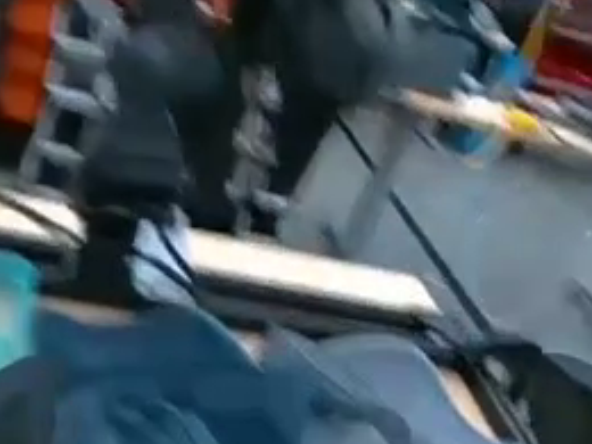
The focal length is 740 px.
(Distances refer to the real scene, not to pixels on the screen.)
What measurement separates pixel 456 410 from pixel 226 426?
23.2 centimetres

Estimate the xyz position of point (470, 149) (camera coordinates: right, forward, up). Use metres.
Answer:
(1.044, 4.656, 0.437)

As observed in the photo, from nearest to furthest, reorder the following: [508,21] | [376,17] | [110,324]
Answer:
[376,17]
[110,324]
[508,21]

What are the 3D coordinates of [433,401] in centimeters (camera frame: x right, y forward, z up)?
(11.6, 63.9, -15.5)

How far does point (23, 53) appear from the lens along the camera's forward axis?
2.497 m

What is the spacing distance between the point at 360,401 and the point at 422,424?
0.192ft

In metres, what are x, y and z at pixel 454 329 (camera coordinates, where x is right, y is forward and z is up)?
(0.159, 0.770, -0.111)

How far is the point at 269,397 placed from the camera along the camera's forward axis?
0.522 m

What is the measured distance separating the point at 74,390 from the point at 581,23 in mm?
5013

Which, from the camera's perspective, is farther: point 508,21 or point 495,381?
point 508,21

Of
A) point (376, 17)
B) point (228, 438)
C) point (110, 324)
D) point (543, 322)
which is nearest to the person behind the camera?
point (376, 17)

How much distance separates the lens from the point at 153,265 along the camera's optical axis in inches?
26.14

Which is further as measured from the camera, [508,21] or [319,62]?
[508,21]

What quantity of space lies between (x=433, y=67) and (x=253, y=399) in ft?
6.461

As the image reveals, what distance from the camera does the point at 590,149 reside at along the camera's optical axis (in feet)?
7.965

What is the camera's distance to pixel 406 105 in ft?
7.683

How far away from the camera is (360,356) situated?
2.075 ft

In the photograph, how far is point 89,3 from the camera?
7.704ft

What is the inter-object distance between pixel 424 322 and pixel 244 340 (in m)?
0.209

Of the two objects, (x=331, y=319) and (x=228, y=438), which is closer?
(x=228, y=438)

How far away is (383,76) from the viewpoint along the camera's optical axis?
0.365 m

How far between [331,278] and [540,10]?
4405 mm

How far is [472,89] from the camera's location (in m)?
2.570
